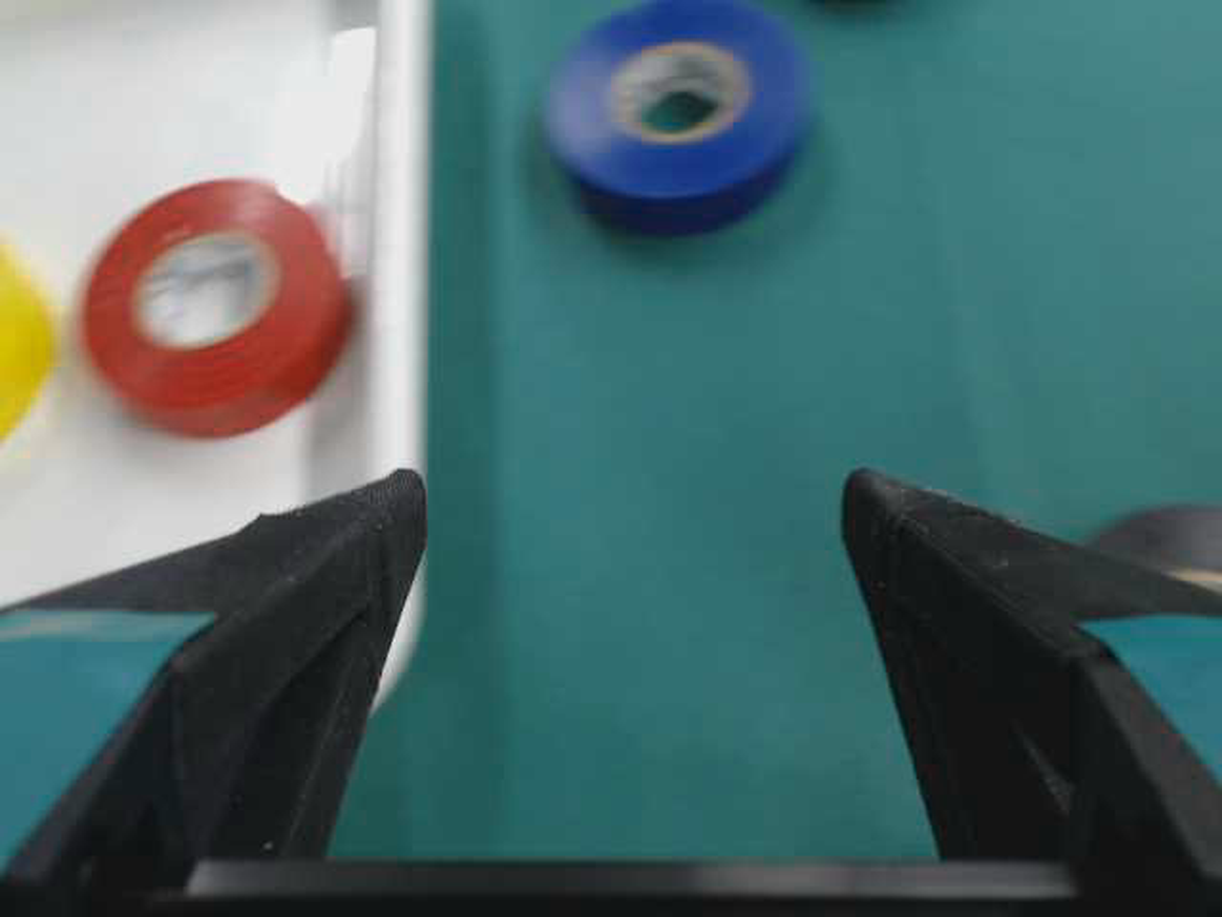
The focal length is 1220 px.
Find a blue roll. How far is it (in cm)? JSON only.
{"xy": [694, 176], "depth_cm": 33.3}
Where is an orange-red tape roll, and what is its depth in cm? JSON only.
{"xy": [222, 373], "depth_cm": 32.1}
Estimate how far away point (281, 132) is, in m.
0.38
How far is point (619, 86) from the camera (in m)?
0.35
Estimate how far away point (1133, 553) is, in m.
0.27
